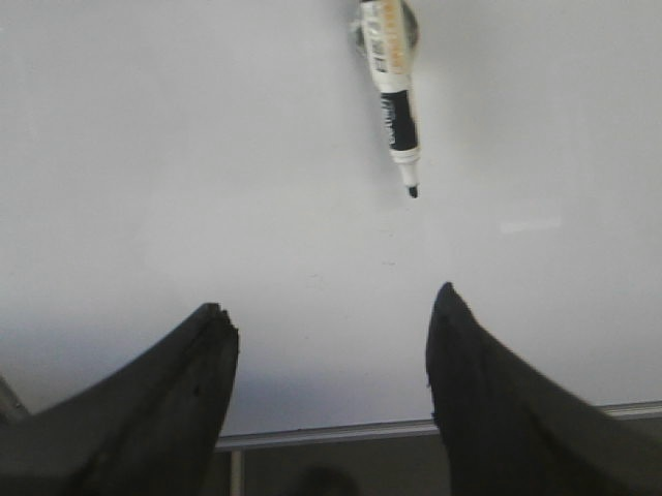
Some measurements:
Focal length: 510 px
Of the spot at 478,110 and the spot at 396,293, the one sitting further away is the spot at 396,293.
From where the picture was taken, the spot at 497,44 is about 244 millimeters away.
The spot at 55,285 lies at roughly 330 millimeters from the camera.
